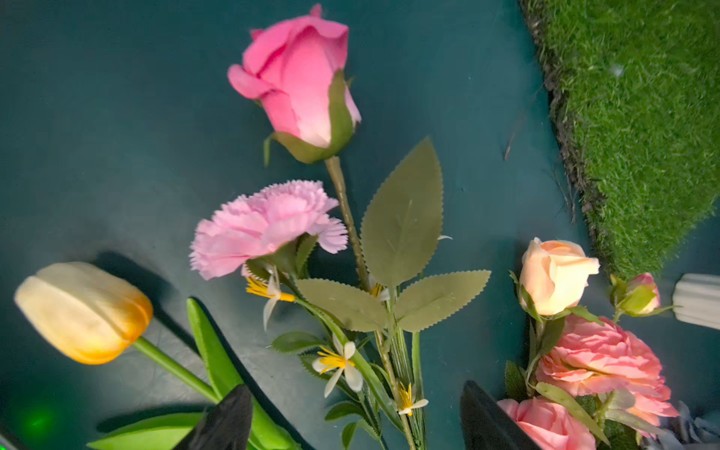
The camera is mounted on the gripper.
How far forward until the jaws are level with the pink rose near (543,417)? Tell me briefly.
5.3 centimeters or so.
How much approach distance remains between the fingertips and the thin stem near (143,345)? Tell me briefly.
About 2.5 centimeters, forward only.
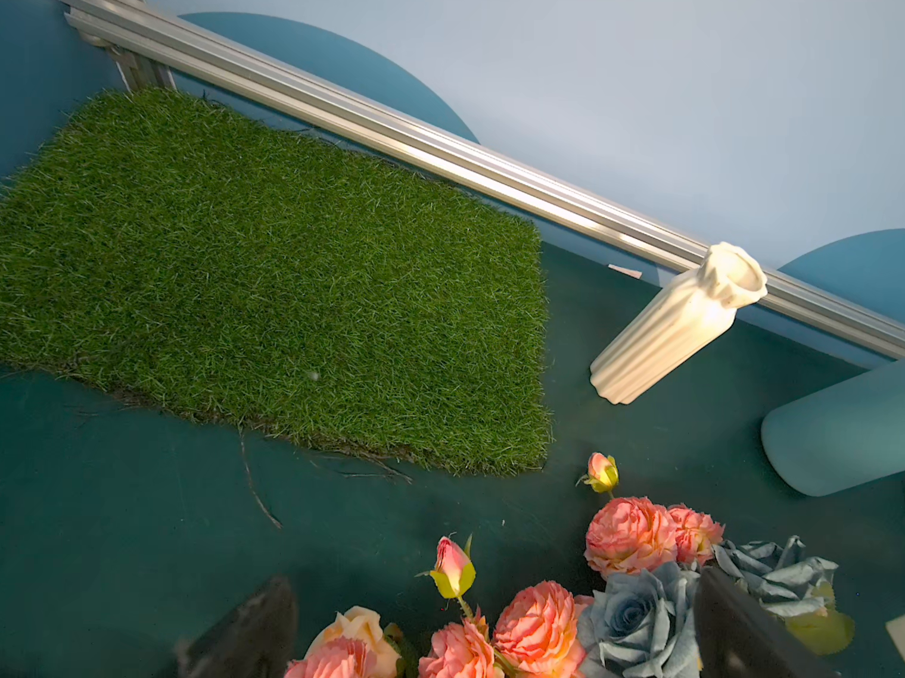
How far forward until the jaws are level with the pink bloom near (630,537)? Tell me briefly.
14.7 centimeters or so.
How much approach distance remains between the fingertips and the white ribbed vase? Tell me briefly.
About 22.2 centimeters, forward only.
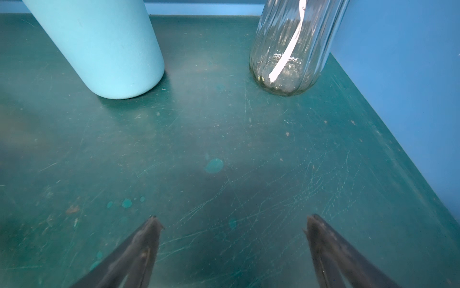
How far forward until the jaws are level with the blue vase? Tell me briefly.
10.6 centimeters or so.
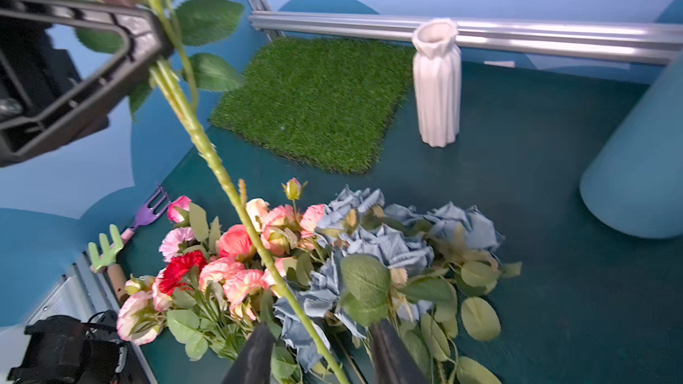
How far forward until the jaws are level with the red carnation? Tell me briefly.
25.7 centimeters or so.
